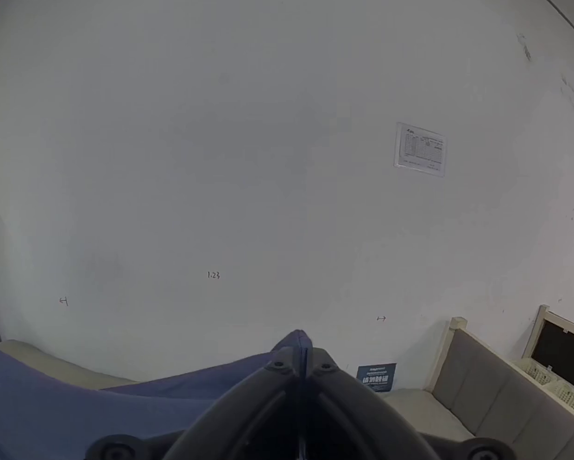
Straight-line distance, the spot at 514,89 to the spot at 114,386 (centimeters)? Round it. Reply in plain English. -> Straight line: 215 cm.
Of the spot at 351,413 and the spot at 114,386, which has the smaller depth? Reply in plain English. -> Going with the spot at 351,413.
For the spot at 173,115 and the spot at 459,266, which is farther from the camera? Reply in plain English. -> The farther one is the spot at 459,266.
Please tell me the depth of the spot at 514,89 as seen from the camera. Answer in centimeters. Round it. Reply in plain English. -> Roughly 83 cm.
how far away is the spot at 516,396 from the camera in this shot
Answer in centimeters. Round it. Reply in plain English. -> Approximately 47 cm.
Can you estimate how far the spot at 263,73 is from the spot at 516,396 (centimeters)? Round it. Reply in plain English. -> Around 128 cm.
